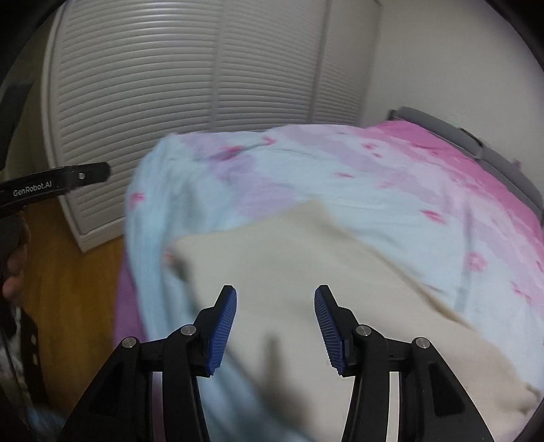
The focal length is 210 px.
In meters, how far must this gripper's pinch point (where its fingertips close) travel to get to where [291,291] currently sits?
0.090

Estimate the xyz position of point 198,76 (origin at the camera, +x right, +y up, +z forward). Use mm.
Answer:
(-396, 821, 810)

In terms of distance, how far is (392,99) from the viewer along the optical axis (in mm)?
1660

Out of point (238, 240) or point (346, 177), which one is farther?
point (346, 177)

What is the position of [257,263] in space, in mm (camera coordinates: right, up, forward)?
(-19, -33, 231)

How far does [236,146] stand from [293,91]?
3.897 feet

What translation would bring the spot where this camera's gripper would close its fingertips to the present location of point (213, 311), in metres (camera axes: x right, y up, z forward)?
(-0.030, 0.000, -0.038)

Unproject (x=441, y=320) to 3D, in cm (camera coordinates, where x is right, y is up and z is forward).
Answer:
(22.4, -11.6, 19.5)

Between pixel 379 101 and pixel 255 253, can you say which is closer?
pixel 255 253

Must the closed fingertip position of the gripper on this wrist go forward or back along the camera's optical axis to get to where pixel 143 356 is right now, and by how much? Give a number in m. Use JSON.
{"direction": "back", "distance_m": 0.069}

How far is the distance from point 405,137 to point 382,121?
39.97 inches

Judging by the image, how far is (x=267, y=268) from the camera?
0.231 m

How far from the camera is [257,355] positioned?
0.513 ft

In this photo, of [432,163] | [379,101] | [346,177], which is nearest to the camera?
[346,177]

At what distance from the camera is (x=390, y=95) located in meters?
1.652

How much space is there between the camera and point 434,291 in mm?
233

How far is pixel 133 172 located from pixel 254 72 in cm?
91.6

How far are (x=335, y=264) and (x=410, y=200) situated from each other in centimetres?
31.1

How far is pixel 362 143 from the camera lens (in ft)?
2.274

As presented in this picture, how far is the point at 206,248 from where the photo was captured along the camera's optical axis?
0.221 m

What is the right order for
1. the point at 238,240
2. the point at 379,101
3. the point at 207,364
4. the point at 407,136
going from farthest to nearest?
the point at 379,101 > the point at 407,136 > the point at 238,240 > the point at 207,364

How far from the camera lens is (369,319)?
202mm

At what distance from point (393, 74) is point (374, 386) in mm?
2617

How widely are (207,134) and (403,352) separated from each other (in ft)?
1.990

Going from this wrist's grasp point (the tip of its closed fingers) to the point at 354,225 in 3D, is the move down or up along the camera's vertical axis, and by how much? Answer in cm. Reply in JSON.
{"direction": "up", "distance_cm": 5.0}

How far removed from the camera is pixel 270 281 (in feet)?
0.717

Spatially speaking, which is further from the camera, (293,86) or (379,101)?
(379,101)
